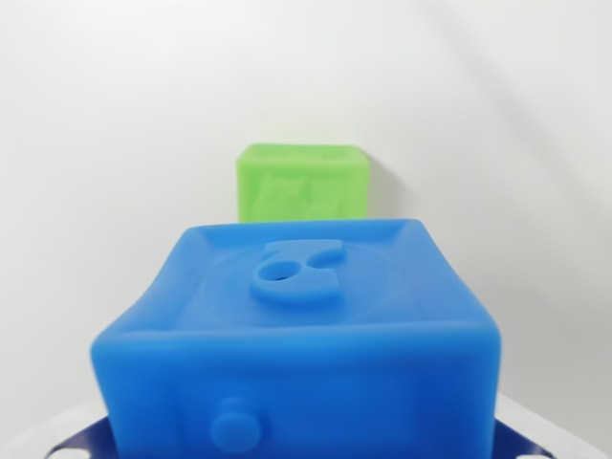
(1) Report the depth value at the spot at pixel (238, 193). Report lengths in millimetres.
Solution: 201 millimeters
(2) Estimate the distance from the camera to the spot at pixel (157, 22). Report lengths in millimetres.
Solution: 224 millimeters
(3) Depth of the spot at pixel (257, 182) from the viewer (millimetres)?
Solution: 197 millimeters
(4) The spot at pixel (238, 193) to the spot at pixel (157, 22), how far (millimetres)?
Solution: 93 millimeters
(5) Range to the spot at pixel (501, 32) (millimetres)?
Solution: 227 millimeters
